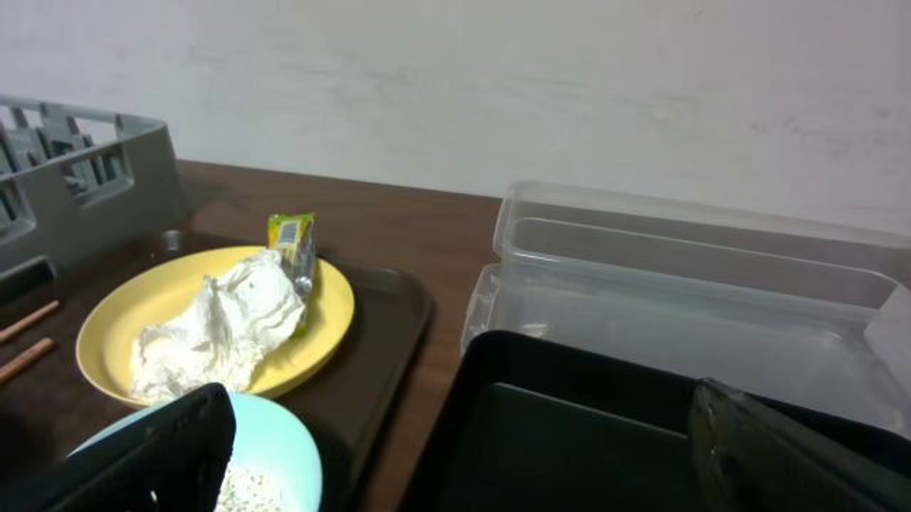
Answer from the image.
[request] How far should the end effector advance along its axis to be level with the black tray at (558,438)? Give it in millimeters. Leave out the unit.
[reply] 145
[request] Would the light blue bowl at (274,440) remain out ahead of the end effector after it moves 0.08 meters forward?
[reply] Yes.
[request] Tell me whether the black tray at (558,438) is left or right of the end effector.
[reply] right
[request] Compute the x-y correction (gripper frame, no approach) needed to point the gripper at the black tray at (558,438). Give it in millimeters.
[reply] 67 right, 156 down
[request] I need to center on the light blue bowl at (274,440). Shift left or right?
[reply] left
